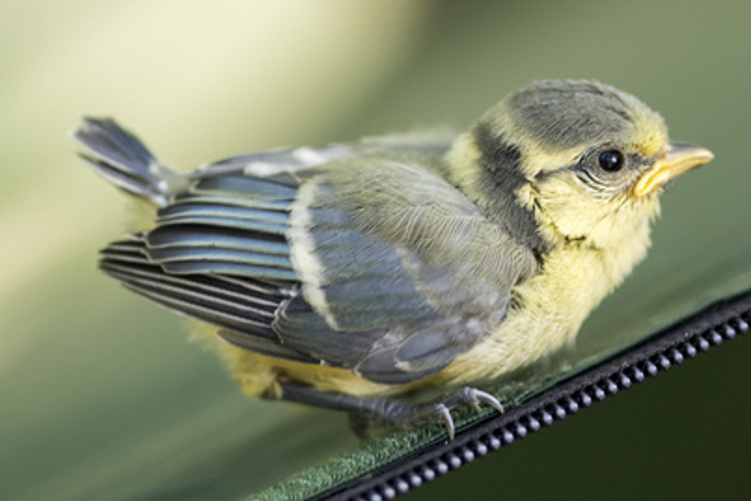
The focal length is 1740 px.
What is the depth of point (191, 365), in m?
0.244
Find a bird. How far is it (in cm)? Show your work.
Position in the image: (399, 248)
Opposite edges: (103, 270), (707, 159)
Span in pixels = √((707 - 103)² + (270 - 159)²) = 614 px
Physical span ≈ 7.3 cm
Depth = focal length · physical span / span in pixels = 1740 · 7.3 / 614 = 20.7 cm
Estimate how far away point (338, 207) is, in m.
0.207
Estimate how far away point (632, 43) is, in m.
0.269
